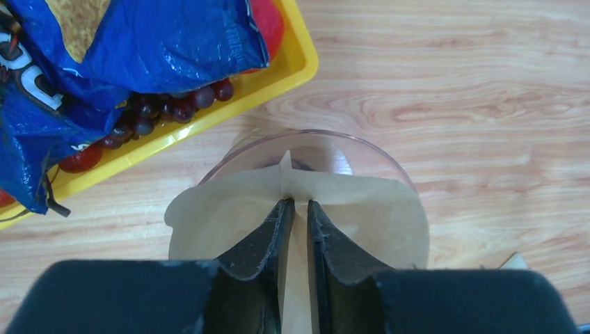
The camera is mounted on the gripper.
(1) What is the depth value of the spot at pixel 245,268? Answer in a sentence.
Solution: The camera is separated from the spot at pixel 245,268 by 0.069 m.
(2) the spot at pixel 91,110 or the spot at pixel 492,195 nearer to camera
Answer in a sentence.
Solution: Between the spot at pixel 91,110 and the spot at pixel 492,195, the one closer to the camera is the spot at pixel 91,110.
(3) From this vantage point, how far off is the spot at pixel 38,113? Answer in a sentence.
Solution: Along the camera's viewing axis, the spot at pixel 38,113 is 0.191 m out.
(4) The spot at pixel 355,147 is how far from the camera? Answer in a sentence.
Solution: Measured from the camera, the spot at pixel 355,147 is 0.128 m away.
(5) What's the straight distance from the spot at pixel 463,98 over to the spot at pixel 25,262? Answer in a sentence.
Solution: The distance separating the spot at pixel 463,98 and the spot at pixel 25,262 is roughly 0.531 m.
